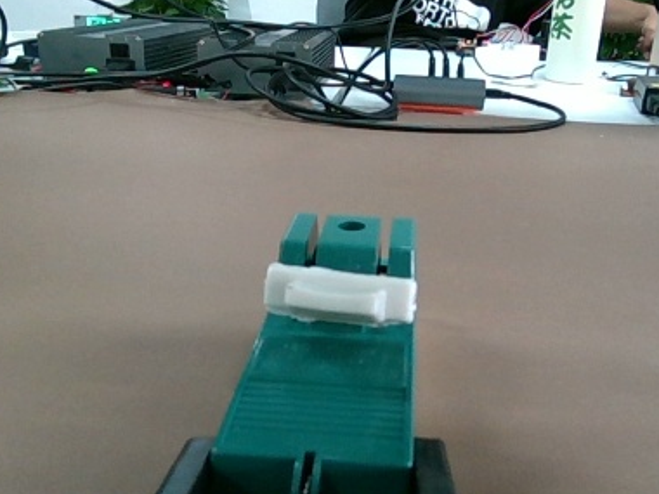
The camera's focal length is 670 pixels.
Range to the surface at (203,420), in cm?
20.1 cm
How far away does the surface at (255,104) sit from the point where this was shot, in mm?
659 mm
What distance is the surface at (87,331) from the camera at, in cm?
24.9 cm
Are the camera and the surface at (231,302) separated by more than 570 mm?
no
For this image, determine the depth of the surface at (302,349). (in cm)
17.7 cm
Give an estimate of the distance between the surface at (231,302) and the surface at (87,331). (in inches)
2.2 in
